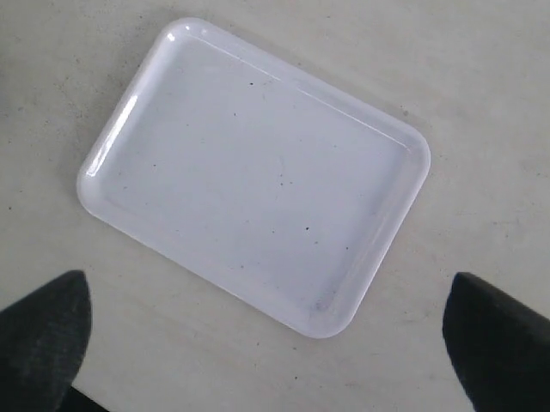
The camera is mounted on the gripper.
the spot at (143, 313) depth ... 36.3 cm.
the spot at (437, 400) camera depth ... 34.8 cm.
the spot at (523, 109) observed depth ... 37.1 cm.
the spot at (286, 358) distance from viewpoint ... 35.5 cm.
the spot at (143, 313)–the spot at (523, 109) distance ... 37.2 cm.
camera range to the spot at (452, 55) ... 37.9 cm.
